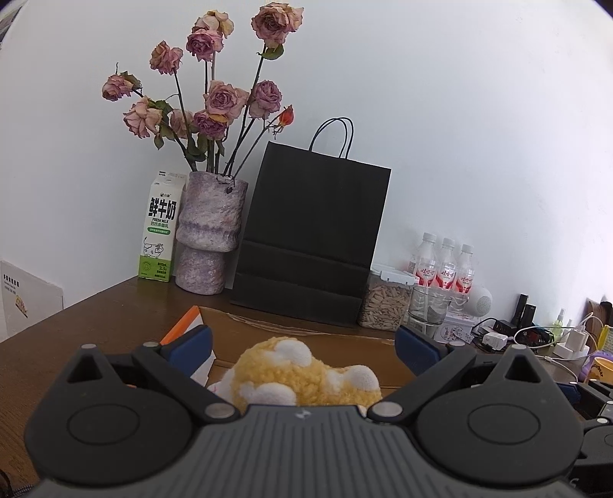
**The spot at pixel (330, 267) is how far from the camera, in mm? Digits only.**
548

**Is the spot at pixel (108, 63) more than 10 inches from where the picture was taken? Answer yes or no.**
yes

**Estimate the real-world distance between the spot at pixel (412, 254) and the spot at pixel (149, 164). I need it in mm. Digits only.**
688

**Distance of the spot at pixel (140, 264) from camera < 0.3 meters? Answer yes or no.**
no

